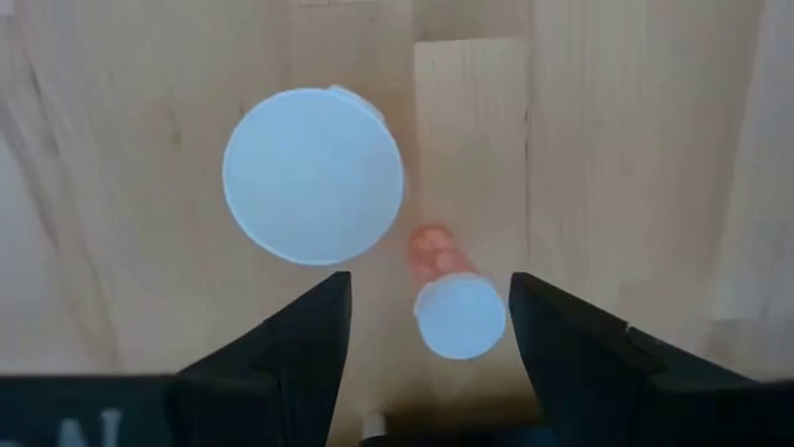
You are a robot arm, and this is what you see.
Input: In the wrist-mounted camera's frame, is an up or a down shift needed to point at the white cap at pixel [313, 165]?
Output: Up.
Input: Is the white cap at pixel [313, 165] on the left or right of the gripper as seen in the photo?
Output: Left.
